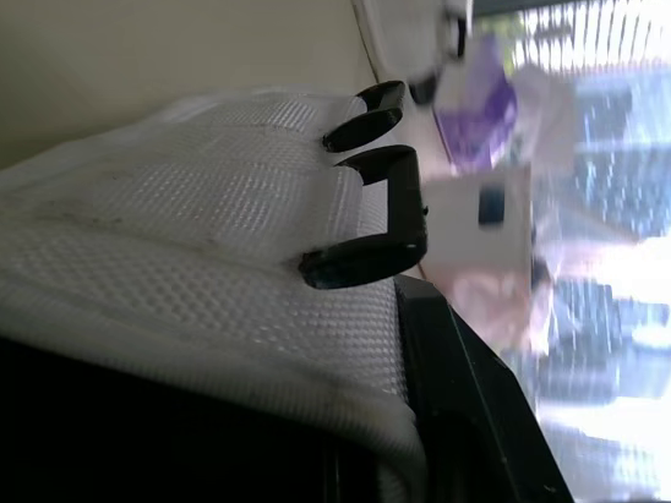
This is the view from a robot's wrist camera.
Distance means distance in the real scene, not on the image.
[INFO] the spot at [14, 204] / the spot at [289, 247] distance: 0.037 m.
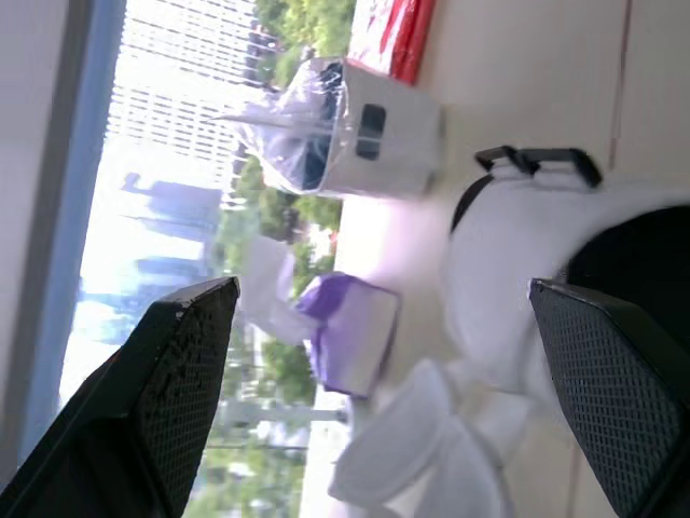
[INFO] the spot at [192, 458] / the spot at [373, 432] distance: 0.241 m.
